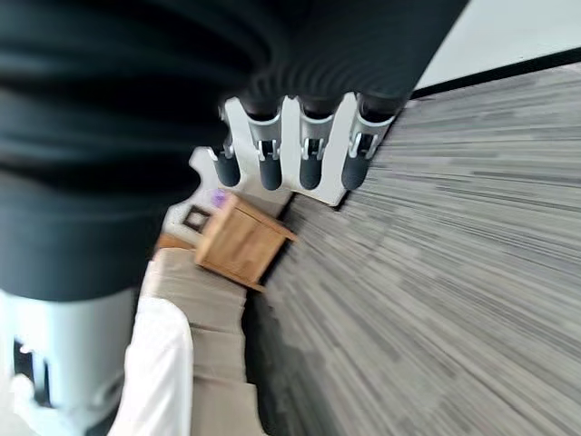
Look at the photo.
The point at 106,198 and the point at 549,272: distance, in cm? Somewhere around 78.6cm.
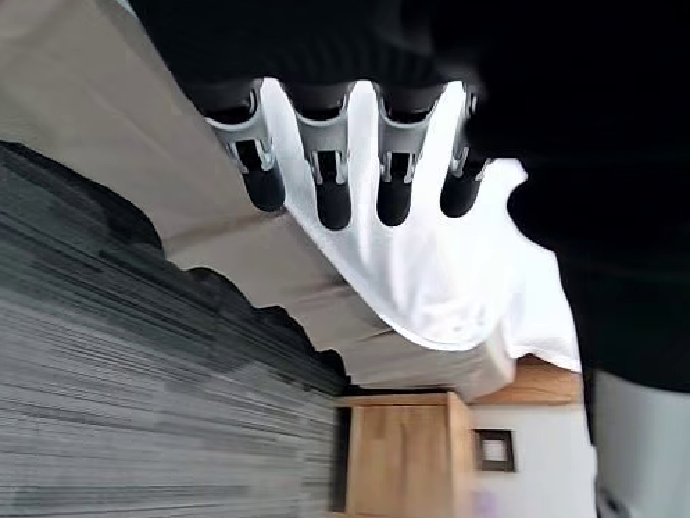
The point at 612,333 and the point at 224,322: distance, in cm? Somewhere around 93.1cm.
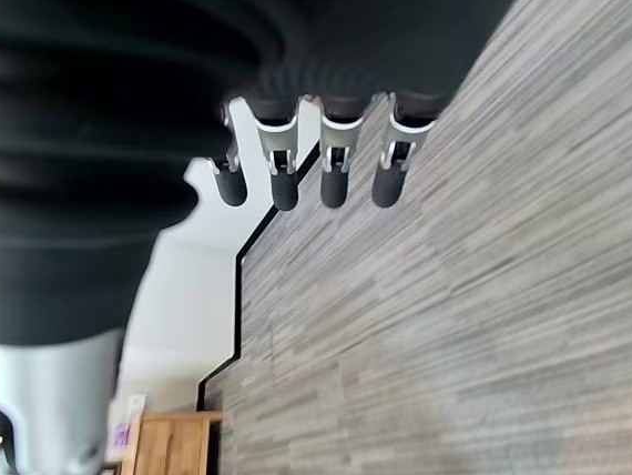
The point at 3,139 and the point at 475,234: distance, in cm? Somewhere around 80.6cm.
